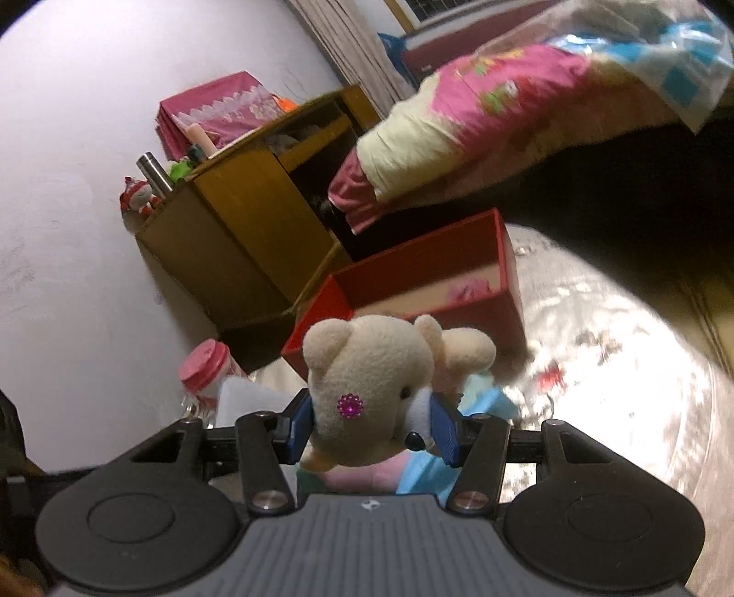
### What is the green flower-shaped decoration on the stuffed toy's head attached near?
The flower-shaped decoration is bright pink, not green, and it is on the side of the head near the face.

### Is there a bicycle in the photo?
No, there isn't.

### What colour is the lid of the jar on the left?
Pinkish red

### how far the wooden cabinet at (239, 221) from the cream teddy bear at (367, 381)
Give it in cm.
91

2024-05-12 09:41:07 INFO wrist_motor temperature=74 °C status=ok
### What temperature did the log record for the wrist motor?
74 °C

